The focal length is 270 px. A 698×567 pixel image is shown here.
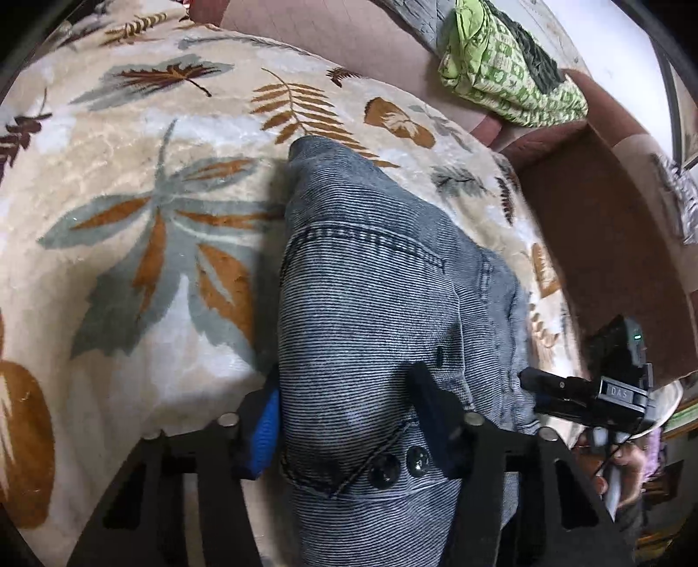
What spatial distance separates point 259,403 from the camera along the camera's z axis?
0.085 meters

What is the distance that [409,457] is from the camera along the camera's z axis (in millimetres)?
91

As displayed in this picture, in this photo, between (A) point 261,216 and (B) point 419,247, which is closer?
(B) point 419,247

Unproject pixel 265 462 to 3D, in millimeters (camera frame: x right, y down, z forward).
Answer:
(-26, 53, 72)

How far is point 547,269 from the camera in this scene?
40.4 cm

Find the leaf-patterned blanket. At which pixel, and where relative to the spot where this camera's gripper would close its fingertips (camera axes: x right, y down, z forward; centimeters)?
(131, 182), offset (-12.1, -10.0, -2.7)

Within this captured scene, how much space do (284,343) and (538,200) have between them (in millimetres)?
791

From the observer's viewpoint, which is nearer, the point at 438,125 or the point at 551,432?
the point at 551,432

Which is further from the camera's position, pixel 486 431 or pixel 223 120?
pixel 223 120

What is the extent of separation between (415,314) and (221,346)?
0.087m

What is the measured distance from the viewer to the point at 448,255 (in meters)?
0.141

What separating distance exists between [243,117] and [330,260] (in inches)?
6.38

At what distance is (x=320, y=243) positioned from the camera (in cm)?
10.4

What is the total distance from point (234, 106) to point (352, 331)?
0.206 m

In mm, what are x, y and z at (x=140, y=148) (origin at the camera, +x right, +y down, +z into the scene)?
(-130, -95, 110)

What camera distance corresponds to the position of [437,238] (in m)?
0.136

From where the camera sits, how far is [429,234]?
131 mm

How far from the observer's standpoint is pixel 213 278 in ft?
0.385
